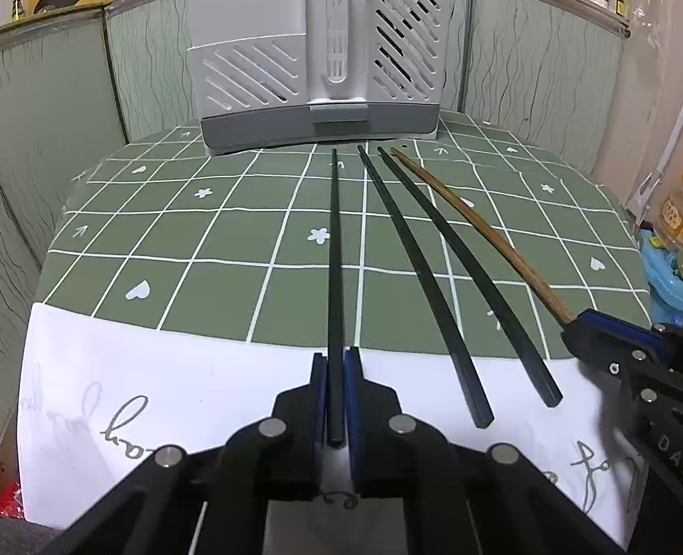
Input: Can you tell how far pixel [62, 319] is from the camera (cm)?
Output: It's roughly 13.9 cm from the lens.
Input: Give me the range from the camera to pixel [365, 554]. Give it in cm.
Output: Roughly 7.7 cm.
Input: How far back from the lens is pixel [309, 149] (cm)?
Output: 28.9 cm from the camera.
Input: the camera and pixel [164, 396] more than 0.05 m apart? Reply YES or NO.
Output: YES
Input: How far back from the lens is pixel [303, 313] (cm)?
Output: Roughly 15.1 cm.
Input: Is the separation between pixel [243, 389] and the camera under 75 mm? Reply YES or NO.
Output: NO
